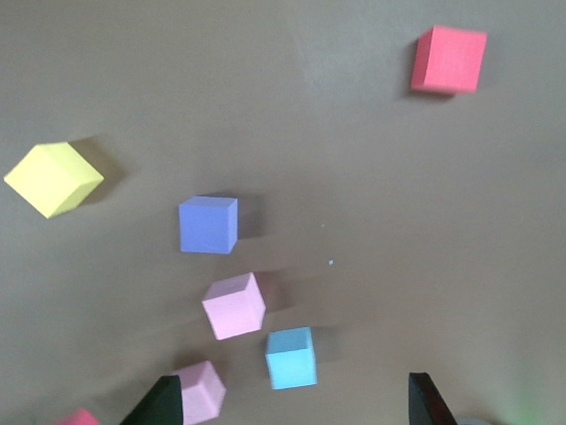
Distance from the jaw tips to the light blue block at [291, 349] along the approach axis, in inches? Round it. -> About 14 inches
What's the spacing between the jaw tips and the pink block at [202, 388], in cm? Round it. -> About 43 centimetres
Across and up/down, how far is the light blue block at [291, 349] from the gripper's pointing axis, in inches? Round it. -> Left 1 inch and down 5 inches
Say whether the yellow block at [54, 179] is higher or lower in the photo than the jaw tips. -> Higher
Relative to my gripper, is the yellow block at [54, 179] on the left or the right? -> Left
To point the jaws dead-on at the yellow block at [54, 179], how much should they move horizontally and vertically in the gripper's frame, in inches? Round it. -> Left 12 inches / up 4 inches
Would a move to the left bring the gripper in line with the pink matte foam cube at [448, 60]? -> No
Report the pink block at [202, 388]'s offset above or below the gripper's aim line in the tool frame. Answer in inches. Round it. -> Down 7 inches
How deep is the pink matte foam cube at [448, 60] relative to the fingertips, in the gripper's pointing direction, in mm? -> About 285 millimetres
